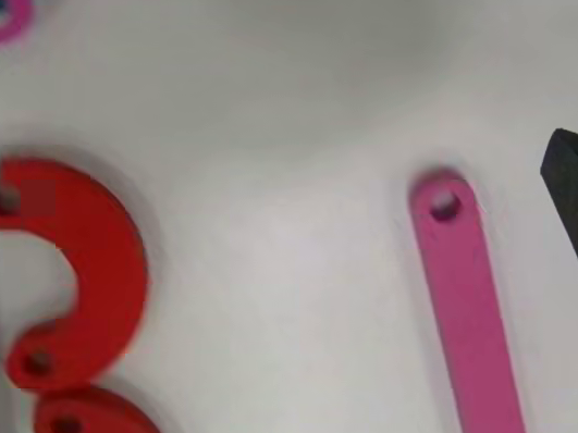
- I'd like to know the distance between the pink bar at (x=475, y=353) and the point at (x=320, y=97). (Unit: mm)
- Roughly 88 millimetres.
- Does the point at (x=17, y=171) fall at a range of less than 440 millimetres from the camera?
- Yes
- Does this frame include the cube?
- No
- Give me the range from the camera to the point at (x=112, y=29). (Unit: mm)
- It's about 178 millimetres away.
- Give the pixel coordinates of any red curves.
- (x=84, y=264)
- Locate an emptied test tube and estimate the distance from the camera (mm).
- I can't spot any emptied test tube.
